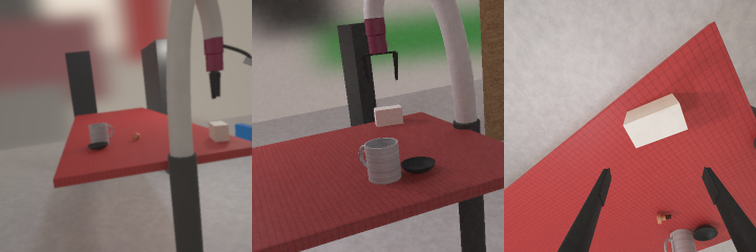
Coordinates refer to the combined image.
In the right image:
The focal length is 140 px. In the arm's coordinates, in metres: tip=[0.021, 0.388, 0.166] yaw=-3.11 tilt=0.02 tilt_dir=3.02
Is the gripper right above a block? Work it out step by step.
Block: at (655, 121)
Going straight down, the gripper lands at: (651, 128)
Gap right in the picture ≈ 0.004 m
Gap up in the picture ≈ 0.015 m
Picture right, in the arm's axes = (cos(yaw), sin(yaw)) = (cos(-3.11), sin(-3.11)) = (-1.000, -0.032)
Picture up, in the arm's axes = (-sin(yaw), cos(yaw)) = (0.032, -1.000)
Move = gap right · picture right + gap up · picture up = 0.004 · (-1.000, -0.032) + 0.015 · (0.032, -1.000) = (-0.004, -0.015) m
New position = tip + move = (0.021, 0.388) + (-0.004, -0.015) = (0.017, 0.373) m
Length of the move = √((-0.004)² + (-0.015)²) = 0.016 m
Lined up (within 0.02 m)? 0.016 < 0.02, so yes
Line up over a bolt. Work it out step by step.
Bolt: at (662, 218)
Going straight down, the gripper lands at: (651, 128)
Gap right in the picture ≈ 0.038 m
Gap up in the picture ≈ -0.346 m
Picture right, in the arm's axes = (cos(yaw), sin(yaw)) = (cos(-3.11), sin(-3.11)) = (-1.000, -0.032)
Picture up, in the arm's axes = (-sin(yaw), cos(yaw)) = (0.032, -1.000)
Move = gap right · picture right + gap up · picture up = 0.038 · (-1.000, -0.032) + (-0.346) · (0.032, -1.000) = (-0.049, 0.345) m
New position = tip + move = (0.021, 0.388) + (-0.049, 0.345) = (-0.028, 0.733) m
Length of the move = √((-0.049)² + 0.345²) = 0.348 m
Lined up to begin with (within 0.02 m)? 0.348 ≥ 0.02, so no
